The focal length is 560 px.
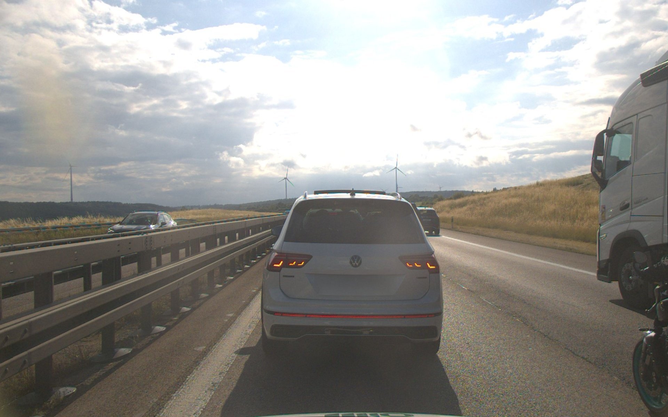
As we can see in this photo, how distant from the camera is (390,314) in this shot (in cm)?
495

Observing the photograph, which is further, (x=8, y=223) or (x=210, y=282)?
(x=8, y=223)

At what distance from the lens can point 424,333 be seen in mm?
5003

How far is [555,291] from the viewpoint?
10527 millimetres

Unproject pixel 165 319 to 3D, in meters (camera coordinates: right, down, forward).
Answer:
(-2.56, 1.61, 8.25)

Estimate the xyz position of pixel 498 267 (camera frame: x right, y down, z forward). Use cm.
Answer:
(409, 153, 1447)

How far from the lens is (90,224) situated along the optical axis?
37587mm

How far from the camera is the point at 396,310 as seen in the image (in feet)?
17.2

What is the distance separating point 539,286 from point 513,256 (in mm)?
7706

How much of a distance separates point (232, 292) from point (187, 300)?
0.82 metres

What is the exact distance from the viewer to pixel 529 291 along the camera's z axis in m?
10.6

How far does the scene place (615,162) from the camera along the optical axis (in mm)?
9630

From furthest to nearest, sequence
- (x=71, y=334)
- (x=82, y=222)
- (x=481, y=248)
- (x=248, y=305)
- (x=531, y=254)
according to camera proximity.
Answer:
(x=82, y=222) → (x=481, y=248) → (x=531, y=254) → (x=248, y=305) → (x=71, y=334)

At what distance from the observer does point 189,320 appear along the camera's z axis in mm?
7956

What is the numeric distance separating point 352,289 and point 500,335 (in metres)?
2.49

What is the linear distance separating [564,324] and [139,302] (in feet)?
17.3

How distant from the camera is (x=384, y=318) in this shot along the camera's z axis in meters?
4.92

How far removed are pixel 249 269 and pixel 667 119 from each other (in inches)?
396

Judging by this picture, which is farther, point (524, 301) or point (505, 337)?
point (524, 301)

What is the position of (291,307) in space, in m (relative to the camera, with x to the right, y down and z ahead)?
(-0.45, 0.90, 5.21)

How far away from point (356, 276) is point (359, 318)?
14.4 inches

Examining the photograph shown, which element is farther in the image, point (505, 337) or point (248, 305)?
point (248, 305)

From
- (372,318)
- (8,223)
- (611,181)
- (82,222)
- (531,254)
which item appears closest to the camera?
(372,318)
